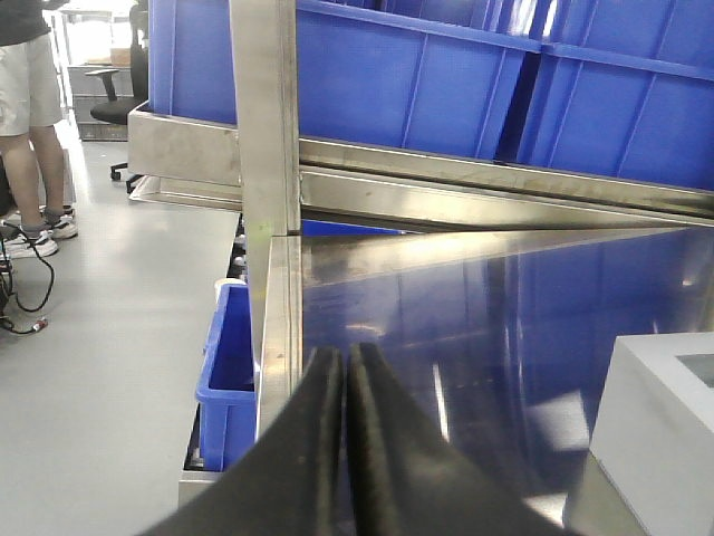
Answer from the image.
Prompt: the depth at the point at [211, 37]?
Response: 25.1 inches.

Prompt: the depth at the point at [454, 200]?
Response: 25.9 inches.

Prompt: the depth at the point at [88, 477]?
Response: 52.3 inches.

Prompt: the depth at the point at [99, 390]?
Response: 63.8 inches.

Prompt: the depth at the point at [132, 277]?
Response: 89.7 inches.

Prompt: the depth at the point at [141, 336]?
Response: 74.3 inches.

